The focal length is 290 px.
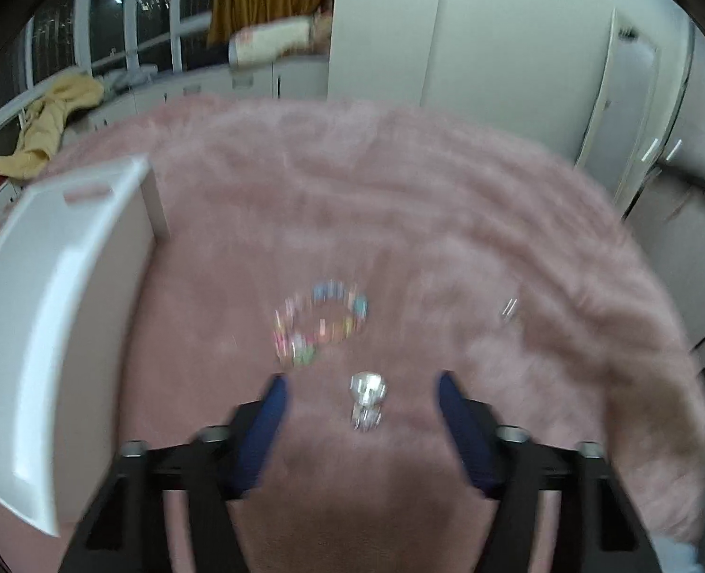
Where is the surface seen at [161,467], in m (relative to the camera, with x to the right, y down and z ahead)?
(-0.057, 0.051, 0.059)

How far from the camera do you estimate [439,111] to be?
0.58 meters

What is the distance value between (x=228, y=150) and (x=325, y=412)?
411 mm

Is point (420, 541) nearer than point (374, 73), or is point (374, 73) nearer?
point (420, 541)

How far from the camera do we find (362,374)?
195 millimetres

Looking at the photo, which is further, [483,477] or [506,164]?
[506,164]

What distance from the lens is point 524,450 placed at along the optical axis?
0.06 meters

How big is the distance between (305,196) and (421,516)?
0.32 metres

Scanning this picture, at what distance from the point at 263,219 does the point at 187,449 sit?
25.7cm

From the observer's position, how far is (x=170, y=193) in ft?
1.03

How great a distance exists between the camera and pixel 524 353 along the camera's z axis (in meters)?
0.20

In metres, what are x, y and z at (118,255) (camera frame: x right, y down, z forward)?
(-0.188, -0.028, 0.178)

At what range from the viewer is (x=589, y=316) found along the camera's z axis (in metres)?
0.23

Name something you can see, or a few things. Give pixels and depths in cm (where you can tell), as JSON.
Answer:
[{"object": "pastel bead bracelet", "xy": [321, 321]}, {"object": "small silver brooch", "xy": [366, 397], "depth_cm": 18.4}, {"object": "white tray", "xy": [49, 280]}, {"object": "pink blanket", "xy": [404, 192], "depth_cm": 33.9}]

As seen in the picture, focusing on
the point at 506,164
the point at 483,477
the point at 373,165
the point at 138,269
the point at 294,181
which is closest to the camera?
the point at 483,477

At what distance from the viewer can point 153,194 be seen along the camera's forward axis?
0.738ft

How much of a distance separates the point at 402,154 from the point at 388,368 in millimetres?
335

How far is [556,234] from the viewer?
1.009 feet
